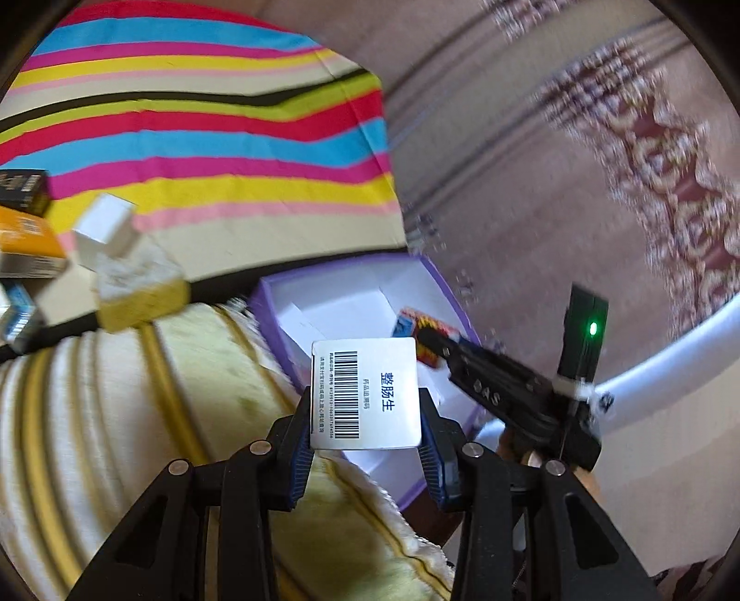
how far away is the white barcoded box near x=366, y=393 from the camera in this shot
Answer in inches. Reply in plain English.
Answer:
Its depth is about 3.8 in.
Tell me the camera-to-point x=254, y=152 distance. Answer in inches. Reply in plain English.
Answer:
Point x=254, y=152 sits about 12.1 in away.
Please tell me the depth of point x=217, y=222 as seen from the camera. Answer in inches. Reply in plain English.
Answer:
Roughly 9.0 in from the viewpoint.
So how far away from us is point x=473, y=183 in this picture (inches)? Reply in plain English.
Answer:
Approximately 34.0 in.
